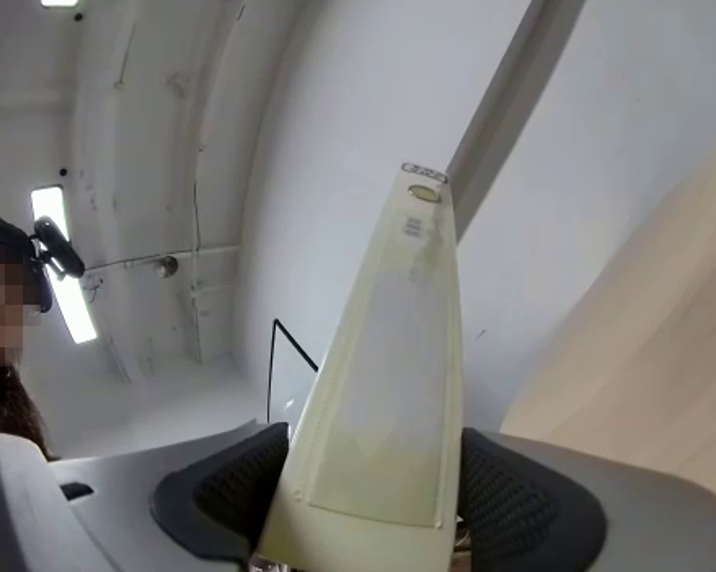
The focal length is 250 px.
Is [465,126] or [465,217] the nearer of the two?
[465,126]

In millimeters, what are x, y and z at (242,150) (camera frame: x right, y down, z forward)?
(-921, -1075, 1746)

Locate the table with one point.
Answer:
(711, 352)

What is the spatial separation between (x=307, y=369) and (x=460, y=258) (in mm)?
857

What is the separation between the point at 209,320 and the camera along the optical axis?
2.53m

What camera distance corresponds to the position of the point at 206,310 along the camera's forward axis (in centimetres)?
241.9

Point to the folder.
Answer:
(395,372)

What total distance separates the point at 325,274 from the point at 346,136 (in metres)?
0.81

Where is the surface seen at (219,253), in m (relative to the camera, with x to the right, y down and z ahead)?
(-1.302, -0.314, 2.163)

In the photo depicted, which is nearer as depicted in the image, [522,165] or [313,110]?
[522,165]

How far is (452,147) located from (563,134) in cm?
45.4

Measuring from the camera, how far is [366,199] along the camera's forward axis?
1.22 metres

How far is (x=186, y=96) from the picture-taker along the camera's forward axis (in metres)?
1.34

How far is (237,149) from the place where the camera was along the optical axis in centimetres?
171.1

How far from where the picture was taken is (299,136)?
144.9 centimetres

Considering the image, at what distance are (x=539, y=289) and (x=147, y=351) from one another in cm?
352.4

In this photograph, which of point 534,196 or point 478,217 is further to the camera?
point 478,217

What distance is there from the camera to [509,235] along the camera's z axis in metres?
0.93

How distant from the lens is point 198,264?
2070 millimetres
